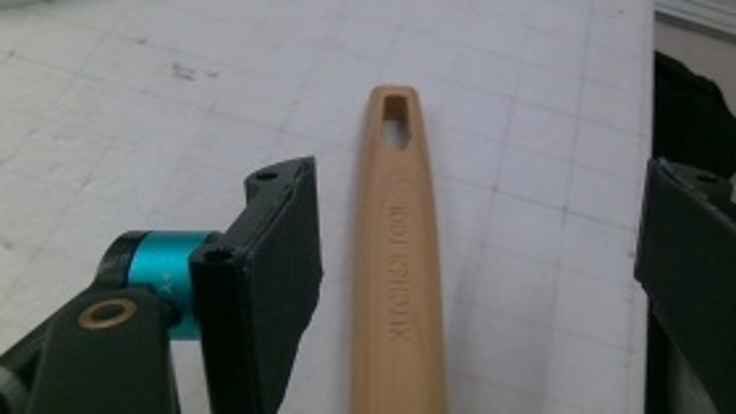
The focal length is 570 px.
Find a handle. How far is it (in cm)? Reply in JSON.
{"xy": [396, 279], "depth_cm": 14.5}
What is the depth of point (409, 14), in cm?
22.3
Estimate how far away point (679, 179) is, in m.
0.095
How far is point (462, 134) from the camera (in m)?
0.195
